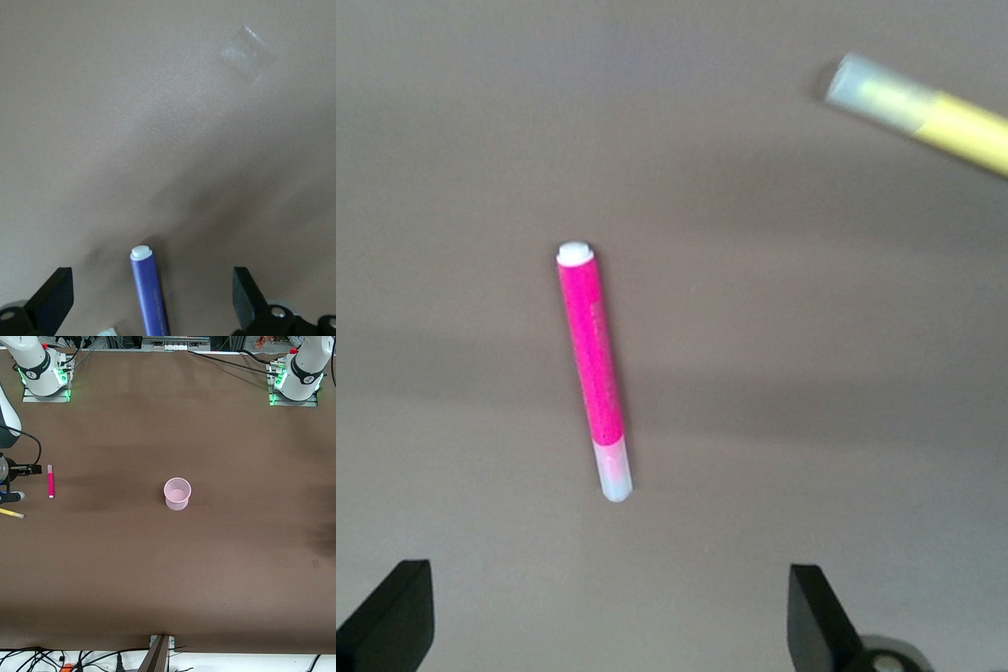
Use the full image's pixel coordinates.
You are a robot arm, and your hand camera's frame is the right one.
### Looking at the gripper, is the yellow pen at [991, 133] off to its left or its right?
From what I can see, right.

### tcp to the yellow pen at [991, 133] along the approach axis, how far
2.7 inches more.

